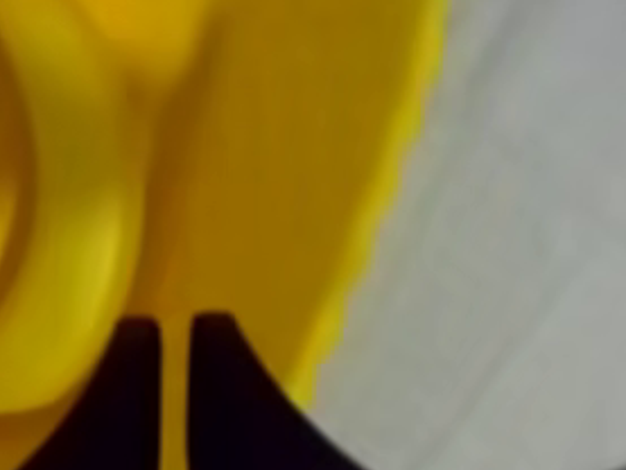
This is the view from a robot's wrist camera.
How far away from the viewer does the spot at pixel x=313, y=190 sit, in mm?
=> approximately 221 mm
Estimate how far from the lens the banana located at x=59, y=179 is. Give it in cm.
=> approximately 27.6 cm
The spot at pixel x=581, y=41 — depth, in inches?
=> approximately 13.5 in
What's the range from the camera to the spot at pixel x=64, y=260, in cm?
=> approximately 27.6 cm
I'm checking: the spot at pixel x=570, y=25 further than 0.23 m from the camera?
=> yes
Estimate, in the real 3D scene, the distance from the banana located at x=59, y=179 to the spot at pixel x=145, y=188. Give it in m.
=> approximately 0.029 m
